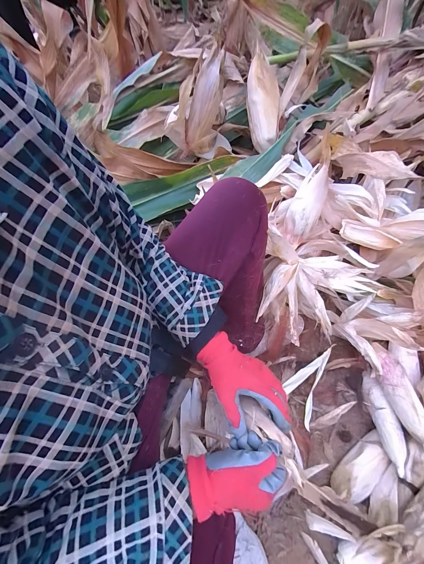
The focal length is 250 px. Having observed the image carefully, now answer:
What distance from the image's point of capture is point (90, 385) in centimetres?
24.2

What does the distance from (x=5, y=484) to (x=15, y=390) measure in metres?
0.066

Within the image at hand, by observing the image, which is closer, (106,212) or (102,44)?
(106,212)

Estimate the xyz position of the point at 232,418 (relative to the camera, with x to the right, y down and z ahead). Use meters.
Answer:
(0.028, 0.186, 0.344)

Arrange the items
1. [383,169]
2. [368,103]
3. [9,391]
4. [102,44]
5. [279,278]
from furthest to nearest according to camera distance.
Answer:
[368,103] > [102,44] > [279,278] > [383,169] > [9,391]

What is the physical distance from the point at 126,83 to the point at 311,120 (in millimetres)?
654

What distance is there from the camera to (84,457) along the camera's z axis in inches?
9.60

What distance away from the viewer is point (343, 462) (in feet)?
1.855

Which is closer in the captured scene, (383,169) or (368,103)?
(383,169)

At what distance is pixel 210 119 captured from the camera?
0.639m

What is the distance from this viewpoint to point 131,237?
349 mm

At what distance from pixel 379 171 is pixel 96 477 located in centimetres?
53.7

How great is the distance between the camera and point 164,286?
38.8 centimetres

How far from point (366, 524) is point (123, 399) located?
552 mm

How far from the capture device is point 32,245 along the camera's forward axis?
0.204m

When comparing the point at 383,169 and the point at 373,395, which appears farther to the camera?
the point at 373,395

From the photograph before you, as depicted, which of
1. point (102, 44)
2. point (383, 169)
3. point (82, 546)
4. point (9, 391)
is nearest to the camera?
point (9, 391)

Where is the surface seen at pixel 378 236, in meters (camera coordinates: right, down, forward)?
(0.435, -0.119, 0.662)

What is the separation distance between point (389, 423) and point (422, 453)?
6.8 cm

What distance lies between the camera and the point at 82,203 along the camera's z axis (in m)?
0.252

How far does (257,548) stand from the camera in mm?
499

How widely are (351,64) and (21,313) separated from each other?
126.4cm

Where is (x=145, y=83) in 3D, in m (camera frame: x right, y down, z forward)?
(-0.247, -0.744, 0.943)
